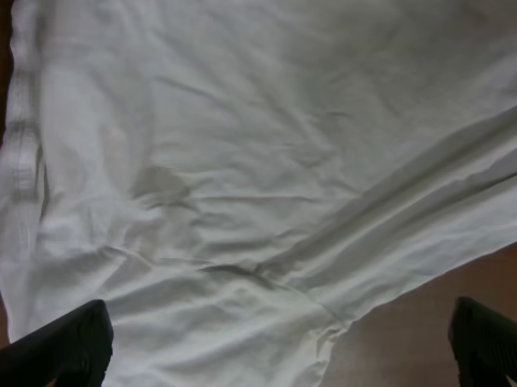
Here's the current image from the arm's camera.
Prompt: what is distance of the white garment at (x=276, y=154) to the camera
No need to be exact.
Response: around 24 cm

Prompt: gripper axis vs the white garment: inside 2.1 cm?
Response: yes

